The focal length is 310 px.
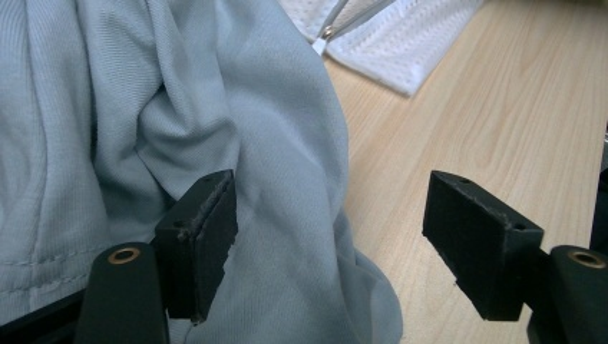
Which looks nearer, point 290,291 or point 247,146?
point 290,291

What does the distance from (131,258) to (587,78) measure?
0.326 m

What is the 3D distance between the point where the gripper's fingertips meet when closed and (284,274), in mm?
39

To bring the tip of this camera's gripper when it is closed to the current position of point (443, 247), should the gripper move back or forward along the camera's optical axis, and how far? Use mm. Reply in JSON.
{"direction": "back", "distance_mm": 24}

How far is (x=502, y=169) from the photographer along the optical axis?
19.2cm

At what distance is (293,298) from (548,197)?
0.170 metres

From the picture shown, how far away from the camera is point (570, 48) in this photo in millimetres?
256

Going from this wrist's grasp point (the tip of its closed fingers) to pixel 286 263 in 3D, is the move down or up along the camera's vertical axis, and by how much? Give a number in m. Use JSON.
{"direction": "down", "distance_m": 0.029}

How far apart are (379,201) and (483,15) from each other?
0.684ft

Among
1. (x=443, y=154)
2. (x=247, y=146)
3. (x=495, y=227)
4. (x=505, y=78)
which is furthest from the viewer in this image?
(x=505, y=78)

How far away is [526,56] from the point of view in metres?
0.245

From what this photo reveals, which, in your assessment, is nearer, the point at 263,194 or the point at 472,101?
the point at 263,194

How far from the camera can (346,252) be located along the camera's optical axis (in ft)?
0.495

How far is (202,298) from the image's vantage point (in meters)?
0.067

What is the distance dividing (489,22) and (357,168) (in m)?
0.193

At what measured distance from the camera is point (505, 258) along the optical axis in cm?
6.7

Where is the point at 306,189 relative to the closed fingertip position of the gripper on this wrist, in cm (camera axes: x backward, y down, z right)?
(-1.6, 0.0, -0.9)

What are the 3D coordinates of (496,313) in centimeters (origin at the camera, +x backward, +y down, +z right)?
(-7.0, 3.2, 4.4)

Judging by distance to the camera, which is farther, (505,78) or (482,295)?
(505,78)

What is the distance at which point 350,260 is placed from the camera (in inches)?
5.76

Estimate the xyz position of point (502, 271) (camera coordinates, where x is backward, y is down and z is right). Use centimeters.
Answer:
(-6.8, 2.2, 4.3)

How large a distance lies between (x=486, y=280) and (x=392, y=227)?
0.309 ft

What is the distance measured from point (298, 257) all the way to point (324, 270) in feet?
0.041

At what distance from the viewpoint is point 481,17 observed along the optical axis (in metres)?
0.260

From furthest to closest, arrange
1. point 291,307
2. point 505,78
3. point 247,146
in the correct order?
point 505,78 → point 247,146 → point 291,307

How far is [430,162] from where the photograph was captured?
0.187 metres

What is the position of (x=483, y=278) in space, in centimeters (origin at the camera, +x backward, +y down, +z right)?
(-7.2, 2.5, 4.2)
